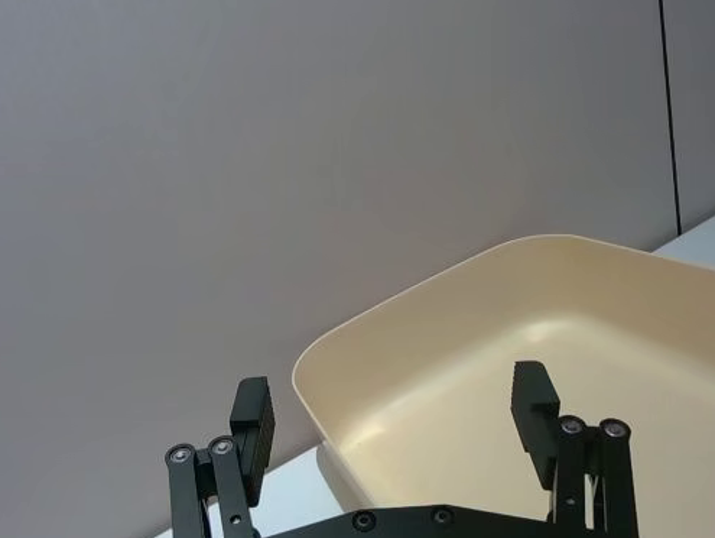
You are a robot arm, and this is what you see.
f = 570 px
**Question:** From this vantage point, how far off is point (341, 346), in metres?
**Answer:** Depth: 0.384 m.

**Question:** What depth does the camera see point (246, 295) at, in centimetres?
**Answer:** Close to 36.7 cm.

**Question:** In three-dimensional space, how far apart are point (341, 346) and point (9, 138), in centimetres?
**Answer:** The distance is about 22.5 cm.

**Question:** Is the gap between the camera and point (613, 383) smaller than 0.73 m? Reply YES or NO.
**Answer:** YES

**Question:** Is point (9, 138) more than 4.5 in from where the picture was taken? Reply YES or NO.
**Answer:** YES

